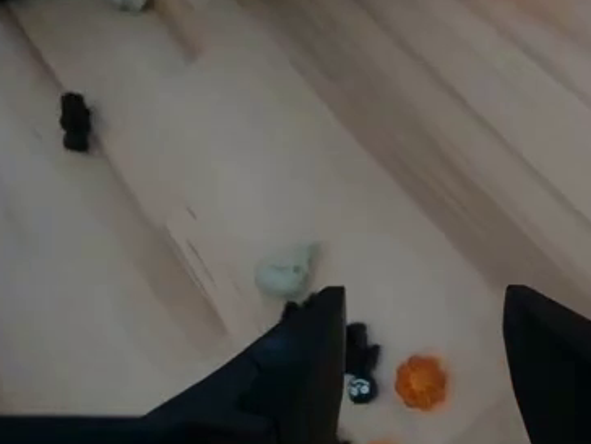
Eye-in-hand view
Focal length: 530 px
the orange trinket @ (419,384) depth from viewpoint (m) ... 0.22
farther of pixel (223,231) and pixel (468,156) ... pixel (223,231)
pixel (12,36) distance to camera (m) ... 0.38
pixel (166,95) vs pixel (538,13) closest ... pixel (538,13)
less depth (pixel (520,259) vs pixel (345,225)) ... pixel (520,259)
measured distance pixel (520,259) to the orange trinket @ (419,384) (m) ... 0.07
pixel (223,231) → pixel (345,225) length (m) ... 0.07
